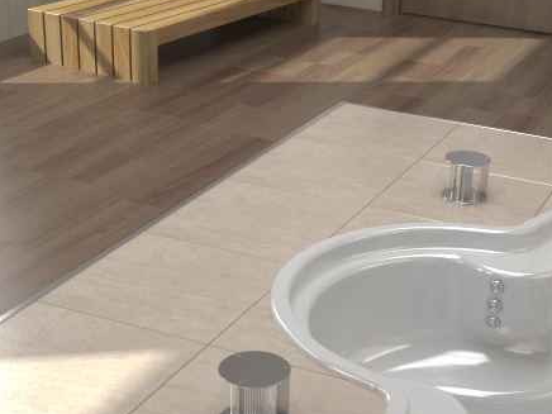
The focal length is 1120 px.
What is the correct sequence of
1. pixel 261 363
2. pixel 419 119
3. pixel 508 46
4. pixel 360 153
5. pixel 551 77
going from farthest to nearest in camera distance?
pixel 508 46 > pixel 551 77 > pixel 419 119 > pixel 360 153 > pixel 261 363

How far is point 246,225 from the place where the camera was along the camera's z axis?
3.36m

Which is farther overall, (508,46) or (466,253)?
(508,46)

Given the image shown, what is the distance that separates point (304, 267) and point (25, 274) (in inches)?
29.0

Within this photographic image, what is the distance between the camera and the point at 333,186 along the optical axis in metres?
3.68

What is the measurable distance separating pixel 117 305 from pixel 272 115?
1.66 metres

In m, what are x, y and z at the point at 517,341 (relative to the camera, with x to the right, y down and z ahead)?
(0.74, 0.41, 3.39)

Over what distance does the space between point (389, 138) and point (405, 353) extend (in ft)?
3.43

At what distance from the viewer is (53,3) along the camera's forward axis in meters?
5.04

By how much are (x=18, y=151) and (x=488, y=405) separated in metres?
1.80

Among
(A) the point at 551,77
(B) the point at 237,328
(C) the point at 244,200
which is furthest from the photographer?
(A) the point at 551,77

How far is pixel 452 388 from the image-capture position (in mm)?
3275

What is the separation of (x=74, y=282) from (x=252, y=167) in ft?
3.30

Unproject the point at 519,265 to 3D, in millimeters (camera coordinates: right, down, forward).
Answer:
(718, 171, 3259)

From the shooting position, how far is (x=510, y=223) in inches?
135

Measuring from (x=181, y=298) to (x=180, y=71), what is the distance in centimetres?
216

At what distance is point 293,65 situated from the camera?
507cm

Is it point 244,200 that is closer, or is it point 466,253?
point 466,253

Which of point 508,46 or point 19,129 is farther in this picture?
point 508,46

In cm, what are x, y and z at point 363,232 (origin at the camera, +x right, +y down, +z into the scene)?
(26, 7, 329)

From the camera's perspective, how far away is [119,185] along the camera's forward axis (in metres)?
3.64

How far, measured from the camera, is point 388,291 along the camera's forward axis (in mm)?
3318

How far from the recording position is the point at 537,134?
13.9 feet
